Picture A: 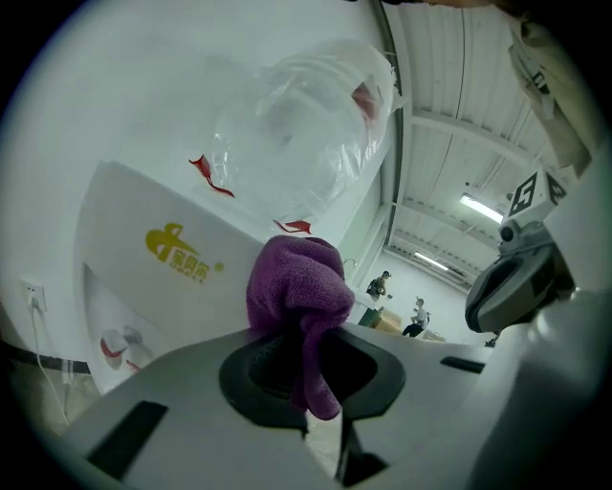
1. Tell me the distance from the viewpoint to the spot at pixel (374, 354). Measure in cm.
Approximately 5.7 cm.
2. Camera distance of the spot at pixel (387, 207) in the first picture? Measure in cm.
Approximately 292.1 cm.
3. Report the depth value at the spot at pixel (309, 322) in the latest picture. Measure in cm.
Approximately 8.9 cm.
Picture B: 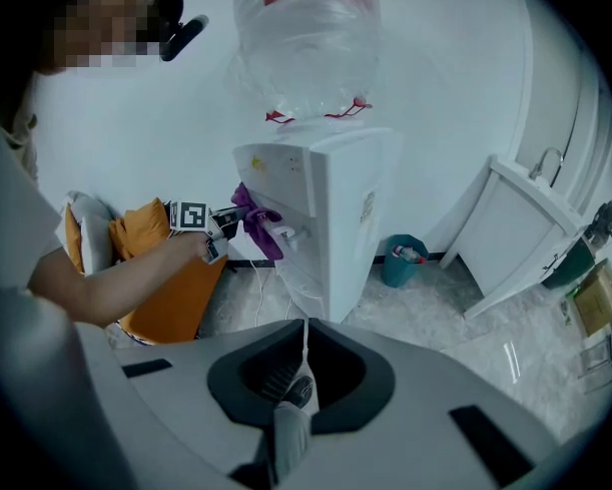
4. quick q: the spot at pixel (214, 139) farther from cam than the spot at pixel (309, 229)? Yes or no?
Yes.
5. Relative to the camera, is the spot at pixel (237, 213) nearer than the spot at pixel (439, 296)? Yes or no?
Yes.
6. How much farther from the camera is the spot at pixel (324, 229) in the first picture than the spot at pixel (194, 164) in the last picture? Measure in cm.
41.3 cm.
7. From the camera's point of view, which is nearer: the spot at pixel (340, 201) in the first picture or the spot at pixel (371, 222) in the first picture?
The spot at pixel (340, 201) in the first picture.
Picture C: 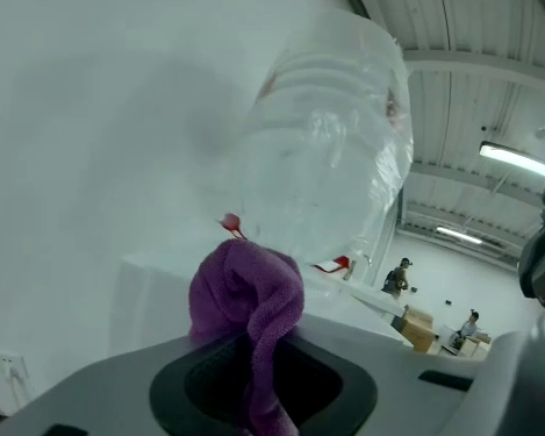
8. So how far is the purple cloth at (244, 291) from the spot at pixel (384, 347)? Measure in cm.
Approximately 14.4 cm.
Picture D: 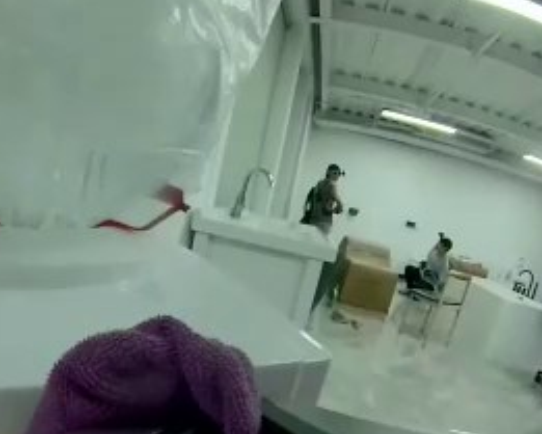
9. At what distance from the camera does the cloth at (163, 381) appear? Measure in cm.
Approximately 8.1 cm.
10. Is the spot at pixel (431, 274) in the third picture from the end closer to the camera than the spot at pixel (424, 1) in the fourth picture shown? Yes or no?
Yes.
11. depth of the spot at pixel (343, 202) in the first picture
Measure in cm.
Approximately 106.9 cm.
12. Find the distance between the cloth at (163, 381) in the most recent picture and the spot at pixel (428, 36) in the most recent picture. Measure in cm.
Approximately 370.6 cm.
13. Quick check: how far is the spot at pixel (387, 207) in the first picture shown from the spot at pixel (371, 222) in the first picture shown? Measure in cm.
Approximately 54.5 cm.
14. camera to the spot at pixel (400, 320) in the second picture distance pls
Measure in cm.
Approximately 72.7 cm.
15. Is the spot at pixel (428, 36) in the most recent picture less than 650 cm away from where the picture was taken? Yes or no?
Yes.
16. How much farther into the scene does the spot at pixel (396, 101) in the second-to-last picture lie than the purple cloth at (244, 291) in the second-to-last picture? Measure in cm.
Approximately 9.7 cm.
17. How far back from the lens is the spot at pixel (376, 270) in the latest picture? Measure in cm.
Approximately 325.6 cm.
